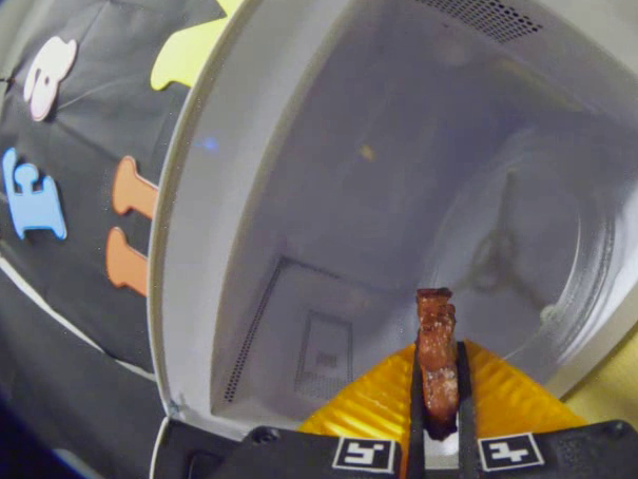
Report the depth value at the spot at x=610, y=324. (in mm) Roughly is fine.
129 millimetres
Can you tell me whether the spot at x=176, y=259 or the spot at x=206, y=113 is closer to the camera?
The spot at x=206, y=113
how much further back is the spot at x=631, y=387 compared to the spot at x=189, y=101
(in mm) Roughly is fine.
25 millimetres
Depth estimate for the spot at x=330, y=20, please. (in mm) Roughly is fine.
81 millimetres
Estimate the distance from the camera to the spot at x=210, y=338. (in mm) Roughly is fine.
141 millimetres
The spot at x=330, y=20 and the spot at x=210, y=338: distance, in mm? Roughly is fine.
144 millimetres
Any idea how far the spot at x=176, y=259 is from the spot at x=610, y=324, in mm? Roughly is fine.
215 millimetres
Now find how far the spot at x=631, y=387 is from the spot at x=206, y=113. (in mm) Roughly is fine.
266 millimetres
